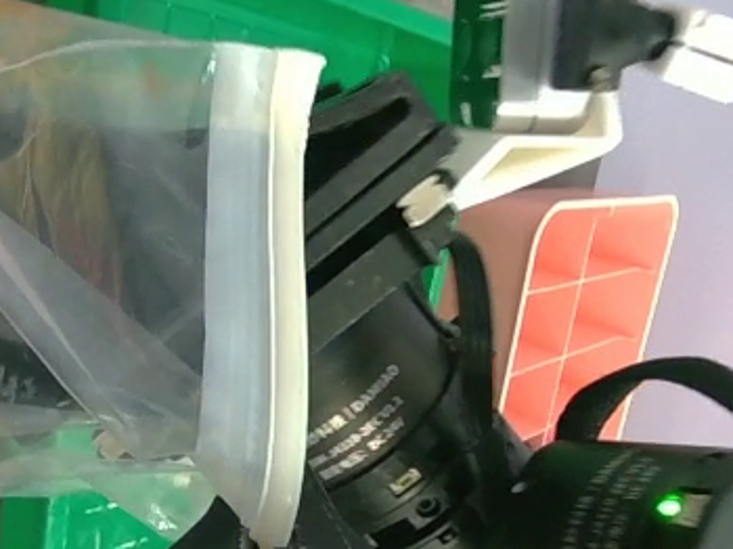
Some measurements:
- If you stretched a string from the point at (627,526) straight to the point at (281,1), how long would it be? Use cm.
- Around 28.9 centimetres
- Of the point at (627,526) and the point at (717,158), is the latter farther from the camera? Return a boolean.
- True
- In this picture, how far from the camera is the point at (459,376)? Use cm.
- Around 20.5 centimetres
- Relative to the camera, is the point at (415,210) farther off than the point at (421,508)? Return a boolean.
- False
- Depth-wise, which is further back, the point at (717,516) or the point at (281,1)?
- The point at (281,1)
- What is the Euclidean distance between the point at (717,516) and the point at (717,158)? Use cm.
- Around 64.0 centimetres
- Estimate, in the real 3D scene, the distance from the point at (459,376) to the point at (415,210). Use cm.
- Around 5.3 centimetres
